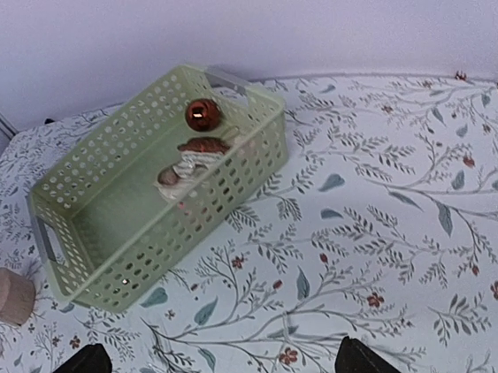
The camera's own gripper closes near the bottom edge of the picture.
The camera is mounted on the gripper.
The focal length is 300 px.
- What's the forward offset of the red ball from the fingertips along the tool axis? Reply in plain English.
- 34.2 cm.
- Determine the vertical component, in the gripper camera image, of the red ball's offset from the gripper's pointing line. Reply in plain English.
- Nudge it 3.2 cm up.
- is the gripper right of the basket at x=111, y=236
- Yes.
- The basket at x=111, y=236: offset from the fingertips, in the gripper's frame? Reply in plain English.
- The gripper should go 13.8 cm left, 10.6 cm down and 26.2 cm forward.
